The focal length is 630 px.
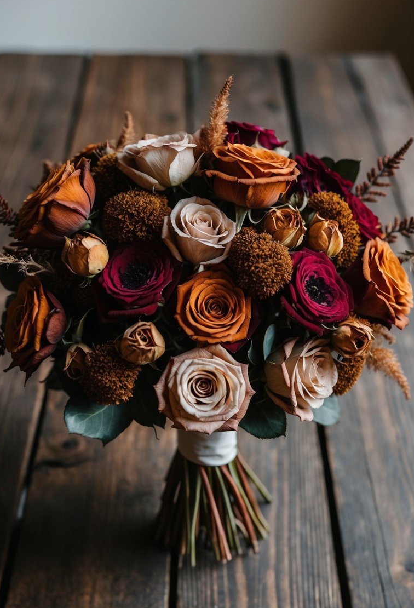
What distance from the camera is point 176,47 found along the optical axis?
258 centimetres

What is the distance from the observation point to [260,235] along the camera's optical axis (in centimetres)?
58

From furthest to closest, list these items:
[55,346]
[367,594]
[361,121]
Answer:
[361,121] > [367,594] > [55,346]

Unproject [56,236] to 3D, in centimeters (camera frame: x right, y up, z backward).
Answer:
(-14, 6, -60)

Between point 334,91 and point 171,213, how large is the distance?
1.20 m

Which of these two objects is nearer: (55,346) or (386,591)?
(55,346)

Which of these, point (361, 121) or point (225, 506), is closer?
point (225, 506)

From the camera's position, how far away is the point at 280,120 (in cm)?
150

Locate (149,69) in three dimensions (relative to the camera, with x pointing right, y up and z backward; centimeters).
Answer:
(-15, 63, -168)

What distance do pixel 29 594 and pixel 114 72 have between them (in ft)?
4.41

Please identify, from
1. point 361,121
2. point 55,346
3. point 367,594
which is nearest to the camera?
point 55,346

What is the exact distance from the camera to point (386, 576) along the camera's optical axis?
76 cm

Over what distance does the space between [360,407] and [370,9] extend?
6.94 ft

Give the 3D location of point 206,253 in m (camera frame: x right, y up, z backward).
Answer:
(0.00, 0.05, -0.58)

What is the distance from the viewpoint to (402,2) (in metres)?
2.52

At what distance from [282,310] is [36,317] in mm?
227

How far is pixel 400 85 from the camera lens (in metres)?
1.70

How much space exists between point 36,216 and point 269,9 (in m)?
2.24

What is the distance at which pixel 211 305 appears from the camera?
22.2 inches

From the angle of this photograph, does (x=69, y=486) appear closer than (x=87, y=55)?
Yes

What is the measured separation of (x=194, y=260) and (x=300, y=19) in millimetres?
2278

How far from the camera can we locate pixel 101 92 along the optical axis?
159 cm

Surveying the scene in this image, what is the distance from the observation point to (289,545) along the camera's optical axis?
796mm
